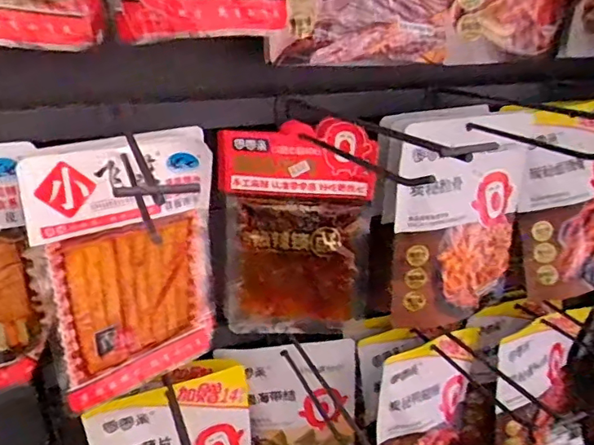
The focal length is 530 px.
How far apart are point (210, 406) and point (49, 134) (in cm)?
33.5

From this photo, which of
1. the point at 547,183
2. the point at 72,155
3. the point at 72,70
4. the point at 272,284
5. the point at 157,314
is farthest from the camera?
the point at 547,183

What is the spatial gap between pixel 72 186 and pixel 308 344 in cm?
34.8

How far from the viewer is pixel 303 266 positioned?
59.5 centimetres

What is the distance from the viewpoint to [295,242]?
23.01 inches

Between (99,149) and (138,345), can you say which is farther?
(138,345)

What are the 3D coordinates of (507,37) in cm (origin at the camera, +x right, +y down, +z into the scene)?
(21.6, -18.9, 54.1)

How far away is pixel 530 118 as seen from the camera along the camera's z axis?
644mm

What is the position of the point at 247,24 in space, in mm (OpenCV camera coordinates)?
(-36, -147, 390)

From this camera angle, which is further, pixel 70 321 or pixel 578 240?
pixel 578 240

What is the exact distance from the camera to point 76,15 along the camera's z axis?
1.346ft

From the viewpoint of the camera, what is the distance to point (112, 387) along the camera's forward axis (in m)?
0.51

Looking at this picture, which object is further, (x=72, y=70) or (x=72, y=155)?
(x=72, y=70)

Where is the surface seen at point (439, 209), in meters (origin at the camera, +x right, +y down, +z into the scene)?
(0.158, -0.015, 0.584)

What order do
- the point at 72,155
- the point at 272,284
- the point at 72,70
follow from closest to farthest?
the point at 72,155, the point at 72,70, the point at 272,284

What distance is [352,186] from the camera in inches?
22.22

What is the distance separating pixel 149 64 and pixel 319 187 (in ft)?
0.69

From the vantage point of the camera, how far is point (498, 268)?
66.2 cm

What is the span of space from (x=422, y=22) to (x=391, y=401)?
430 mm

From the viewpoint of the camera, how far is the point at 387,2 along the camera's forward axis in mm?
476

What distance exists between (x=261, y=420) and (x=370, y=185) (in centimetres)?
33.5

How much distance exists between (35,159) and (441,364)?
0.51 m

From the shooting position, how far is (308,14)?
46.8 cm
